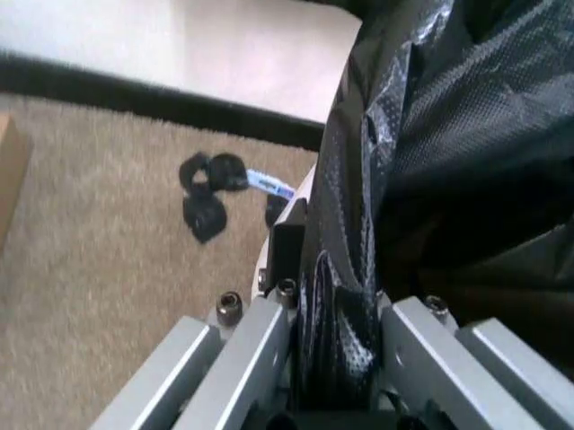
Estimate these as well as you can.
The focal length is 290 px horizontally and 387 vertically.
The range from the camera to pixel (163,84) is 17.6 inches.
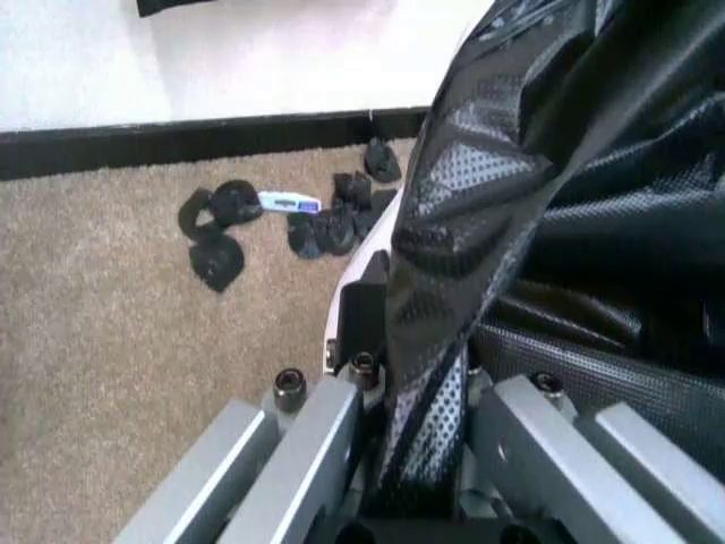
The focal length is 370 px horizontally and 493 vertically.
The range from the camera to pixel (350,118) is 23.9 inches.
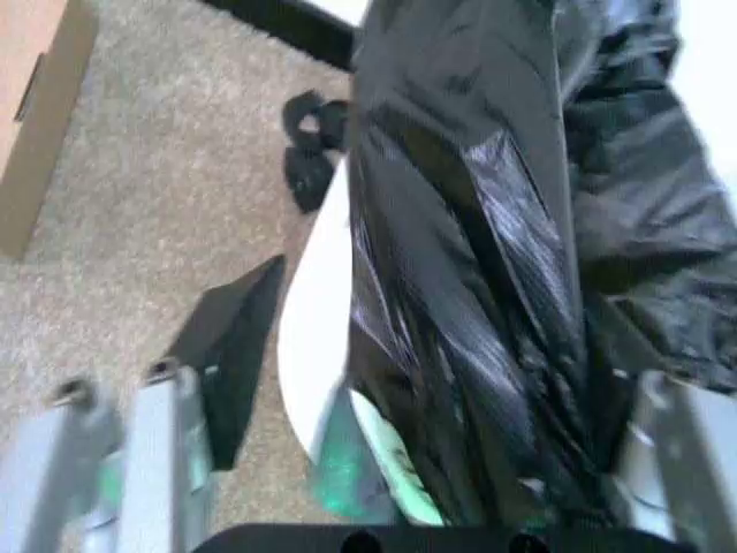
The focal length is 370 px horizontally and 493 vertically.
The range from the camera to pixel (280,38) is 18.0 inches.
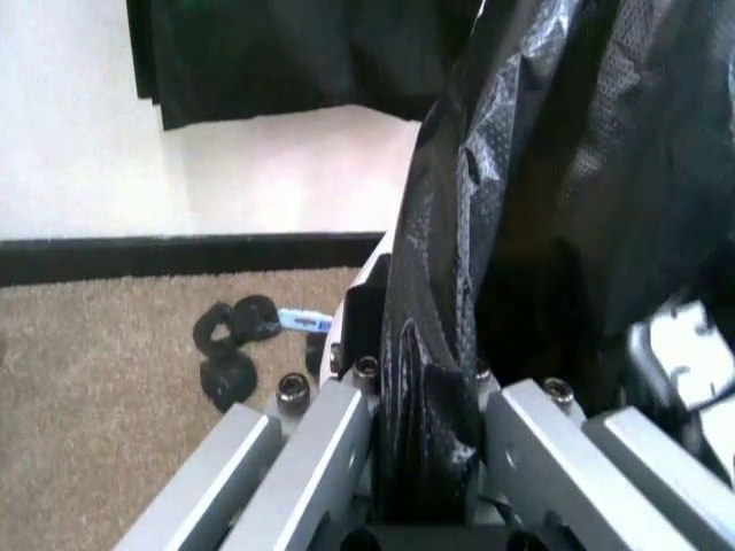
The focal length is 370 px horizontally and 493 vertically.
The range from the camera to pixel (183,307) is 19.3 inches.
